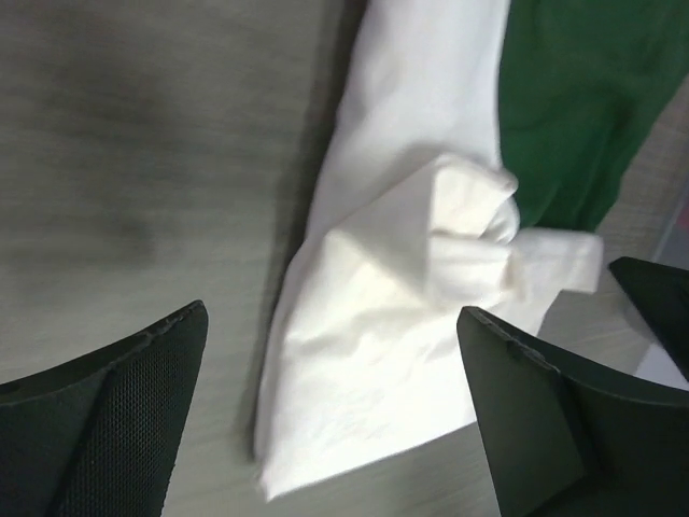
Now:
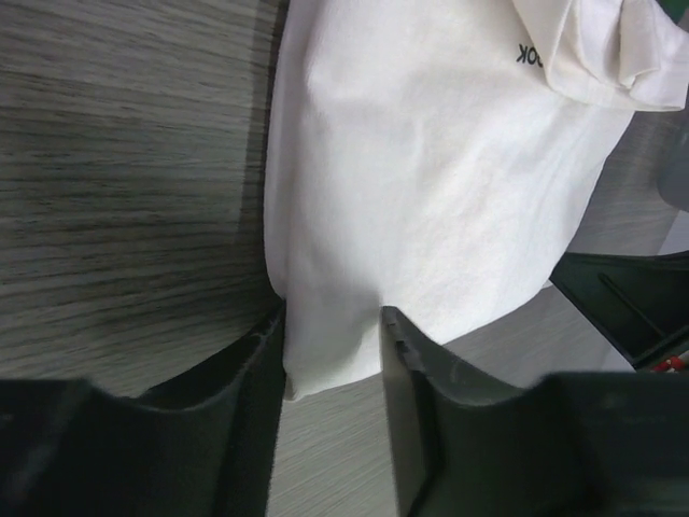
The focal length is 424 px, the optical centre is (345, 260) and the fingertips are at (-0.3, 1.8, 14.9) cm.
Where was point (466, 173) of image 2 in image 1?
[393, 364]
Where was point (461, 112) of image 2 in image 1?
[390, 331]
